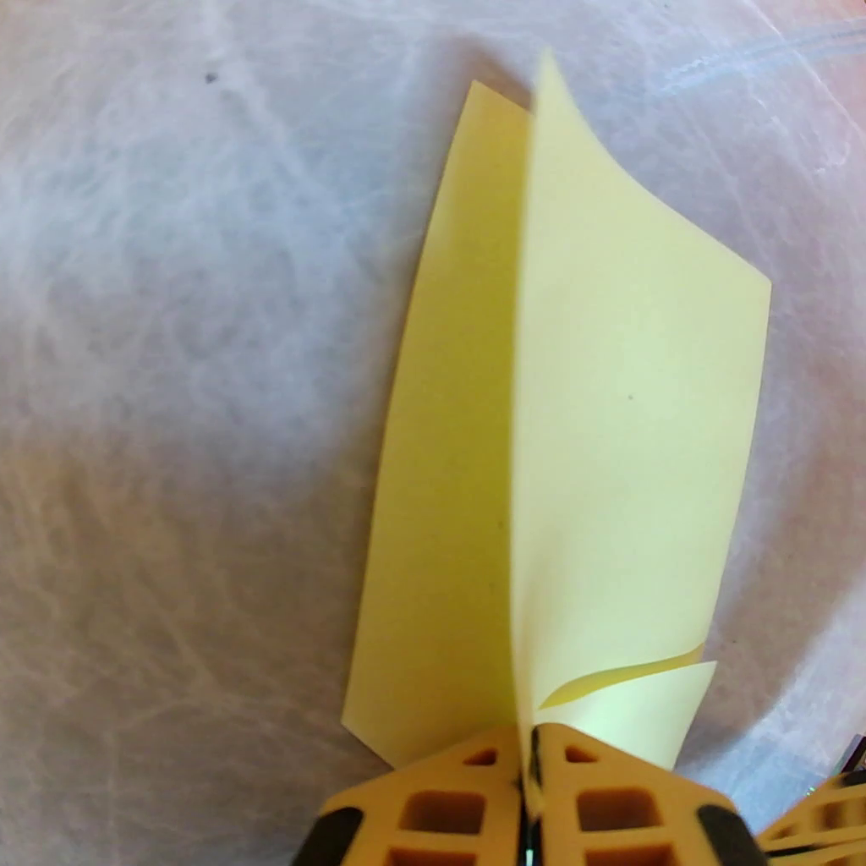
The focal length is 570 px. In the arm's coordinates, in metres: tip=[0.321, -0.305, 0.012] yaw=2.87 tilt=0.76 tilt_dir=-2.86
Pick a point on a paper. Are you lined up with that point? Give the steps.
Paper: at (633, 424)
Spot straight below the gripper: (484, 717)
Offset right in the picture ~ 0.035 m
Offset up in the picture ~ 0.049 m
Picture right, in the arm's axes = (cos(yaw), sin(yaw)) = (cos(2.87), sin(2.87)) = (-0.963, 0.268)
Picture up, in the arm's axes = (-sin(yaw), cos(yaw)) = (-0.268, -0.963)
Move = offset right * picture right + offset up * picture up = 0.035 * (-0.963, 0.268) + 0.049 * (-0.268, -0.963) = (-0.047, -0.038) m
Goal = tip + move = (0.321, -0.305) + (-0.047, -0.038) = (0.274, -0.343) m
Length of the move = sqrt((-0.047)**2 + (-0.038)**2) = 0.060 m
Lined up (within 0.02 m)? 0.060 >= 0.02, so no
